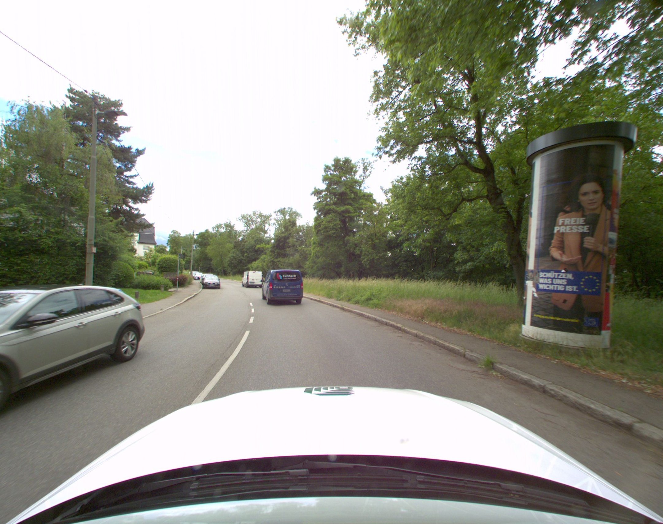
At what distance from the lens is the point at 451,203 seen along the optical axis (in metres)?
12.3

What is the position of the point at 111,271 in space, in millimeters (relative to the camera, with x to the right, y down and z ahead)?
(-13764, 592, 18308)

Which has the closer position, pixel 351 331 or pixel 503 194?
pixel 351 331

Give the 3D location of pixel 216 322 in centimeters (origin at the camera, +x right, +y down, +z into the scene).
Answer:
(-399, 205, 1012)

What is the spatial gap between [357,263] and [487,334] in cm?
2416

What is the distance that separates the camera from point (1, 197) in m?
15.1

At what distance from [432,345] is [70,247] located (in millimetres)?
20219

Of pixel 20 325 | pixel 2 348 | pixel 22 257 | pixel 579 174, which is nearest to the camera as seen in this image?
pixel 2 348

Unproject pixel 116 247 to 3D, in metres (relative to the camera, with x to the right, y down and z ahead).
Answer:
(-12.91, -0.82, 17.60)

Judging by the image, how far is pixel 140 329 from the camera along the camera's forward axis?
596 cm

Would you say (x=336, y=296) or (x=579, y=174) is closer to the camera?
(x=579, y=174)

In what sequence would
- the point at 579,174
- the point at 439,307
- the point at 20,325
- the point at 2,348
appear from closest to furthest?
1. the point at 2,348
2. the point at 20,325
3. the point at 579,174
4. the point at 439,307

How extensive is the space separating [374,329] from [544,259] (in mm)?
4356

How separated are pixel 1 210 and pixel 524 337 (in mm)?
23561

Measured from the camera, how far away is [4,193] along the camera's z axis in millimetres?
14870

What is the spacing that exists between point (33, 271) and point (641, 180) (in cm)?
3143

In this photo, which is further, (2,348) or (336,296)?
(336,296)

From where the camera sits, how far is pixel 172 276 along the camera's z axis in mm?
28811

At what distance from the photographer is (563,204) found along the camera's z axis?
5.68 m

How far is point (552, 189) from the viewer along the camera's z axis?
19.2ft

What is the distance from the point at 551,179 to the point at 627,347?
3.20 metres

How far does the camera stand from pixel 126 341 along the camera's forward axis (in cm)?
558

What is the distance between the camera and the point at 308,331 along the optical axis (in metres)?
8.18
